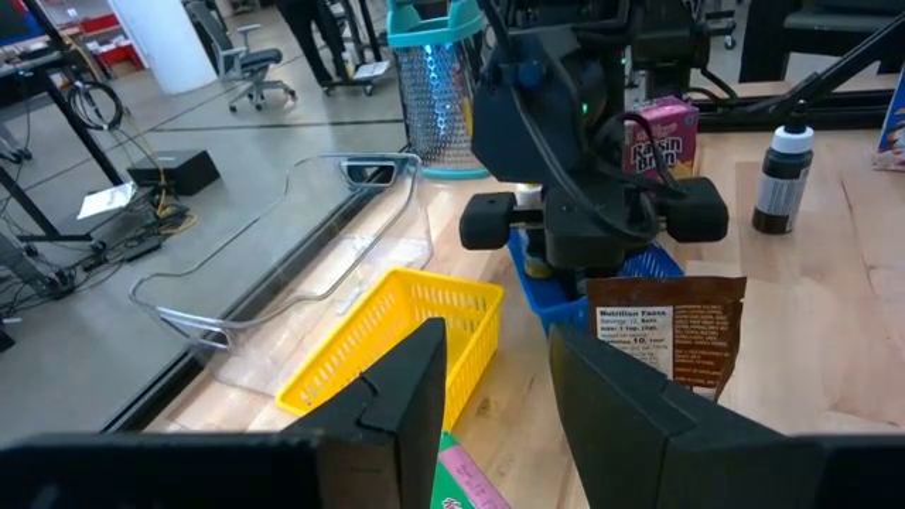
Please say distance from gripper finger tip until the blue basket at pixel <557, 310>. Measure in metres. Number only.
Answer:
0.225
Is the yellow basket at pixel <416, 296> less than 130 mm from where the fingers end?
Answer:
No
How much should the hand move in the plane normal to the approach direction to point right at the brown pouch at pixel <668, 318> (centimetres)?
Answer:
10.4 to the right, 6.0 down
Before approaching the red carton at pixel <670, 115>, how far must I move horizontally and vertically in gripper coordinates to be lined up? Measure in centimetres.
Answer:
17.2 to the right, 3.8 up
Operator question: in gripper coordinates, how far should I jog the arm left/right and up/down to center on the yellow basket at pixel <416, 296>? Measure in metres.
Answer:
0.046 to the left, 0.112 down
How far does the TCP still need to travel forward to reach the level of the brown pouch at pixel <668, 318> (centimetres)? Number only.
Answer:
12.5
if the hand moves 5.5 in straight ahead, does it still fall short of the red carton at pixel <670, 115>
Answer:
Yes
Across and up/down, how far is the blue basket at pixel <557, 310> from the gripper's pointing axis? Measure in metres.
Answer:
0.061 to the right, 0.090 down
